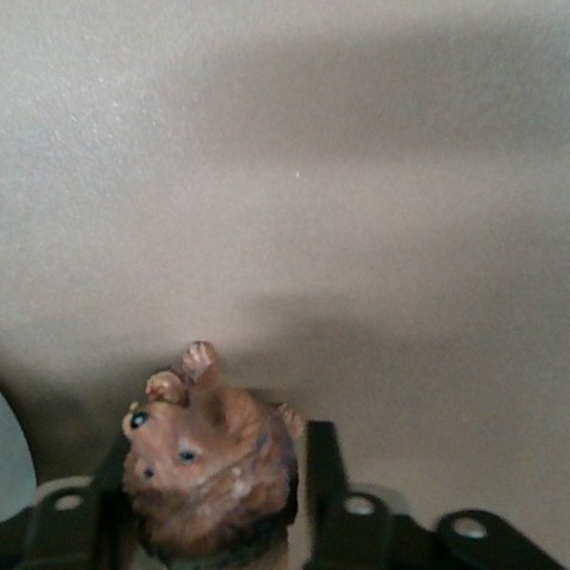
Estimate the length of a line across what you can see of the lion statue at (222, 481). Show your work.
True size ~ 3.3 cm
Edges: (124, 481), (298, 481)
Size in the image = 298 - 124 = 174 px
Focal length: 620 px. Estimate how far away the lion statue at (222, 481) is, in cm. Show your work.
Depth = focal length * true size / size in the image = 620 * 3.3 / 174 = 11.8 cm
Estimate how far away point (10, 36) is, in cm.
16.2
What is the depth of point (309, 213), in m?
0.168
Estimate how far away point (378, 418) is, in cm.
18.0
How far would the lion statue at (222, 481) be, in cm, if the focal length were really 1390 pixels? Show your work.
Depth = focal length * true size / size in the image = 1390 * 3.3 / 174 = 26.4 cm
